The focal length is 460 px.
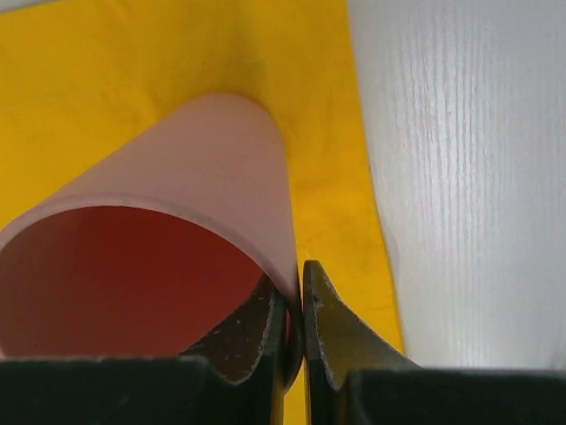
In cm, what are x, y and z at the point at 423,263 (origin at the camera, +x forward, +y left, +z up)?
(25.7, -8.0, -2.9)

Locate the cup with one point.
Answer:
[143, 261]

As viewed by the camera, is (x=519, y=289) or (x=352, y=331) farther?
(x=519, y=289)

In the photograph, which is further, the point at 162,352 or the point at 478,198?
the point at 478,198

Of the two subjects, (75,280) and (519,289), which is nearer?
(75,280)

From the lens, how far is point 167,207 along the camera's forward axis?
0.345ft

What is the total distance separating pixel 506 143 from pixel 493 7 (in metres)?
0.066

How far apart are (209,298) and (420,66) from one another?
5.61 inches

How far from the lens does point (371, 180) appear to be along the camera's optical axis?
0.238m

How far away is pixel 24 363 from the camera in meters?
0.035

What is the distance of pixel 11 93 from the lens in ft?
0.760

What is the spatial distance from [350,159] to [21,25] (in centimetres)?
16.8

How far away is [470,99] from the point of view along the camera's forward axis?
0.713ft

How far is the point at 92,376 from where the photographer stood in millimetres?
34

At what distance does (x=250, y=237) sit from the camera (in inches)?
4.38

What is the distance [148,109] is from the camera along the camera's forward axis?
230 mm

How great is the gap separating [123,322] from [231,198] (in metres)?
0.071

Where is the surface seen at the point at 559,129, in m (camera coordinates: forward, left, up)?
(0.220, -0.138, 0.041)
